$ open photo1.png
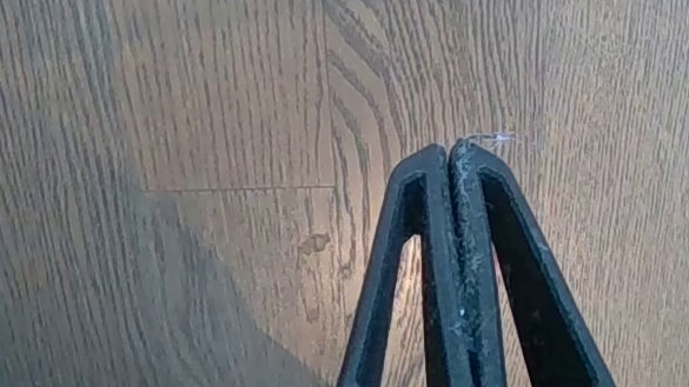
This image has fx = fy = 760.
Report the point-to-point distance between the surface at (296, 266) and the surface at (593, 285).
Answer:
194 millimeters.
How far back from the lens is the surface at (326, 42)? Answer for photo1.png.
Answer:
438 millimeters.
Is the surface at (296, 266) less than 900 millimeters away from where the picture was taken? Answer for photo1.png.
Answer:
Yes.
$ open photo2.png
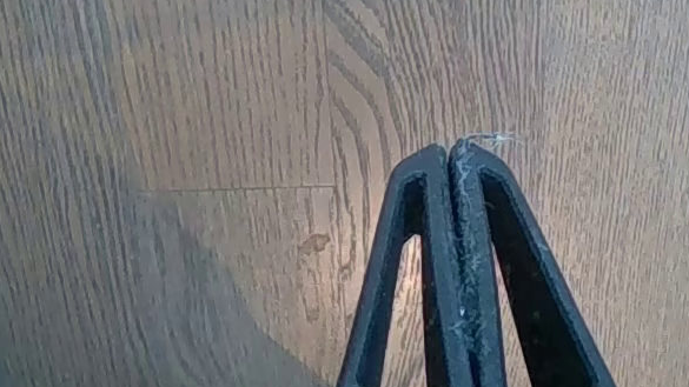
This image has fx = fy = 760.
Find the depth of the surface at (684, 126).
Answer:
436 millimeters.
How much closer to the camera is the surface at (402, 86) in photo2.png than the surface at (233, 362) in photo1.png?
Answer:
89 millimeters.
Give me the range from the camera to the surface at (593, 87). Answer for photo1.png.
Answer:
433 millimeters.
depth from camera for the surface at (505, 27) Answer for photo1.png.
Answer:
424 millimeters.
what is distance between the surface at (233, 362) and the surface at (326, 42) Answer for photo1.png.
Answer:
236 millimeters.
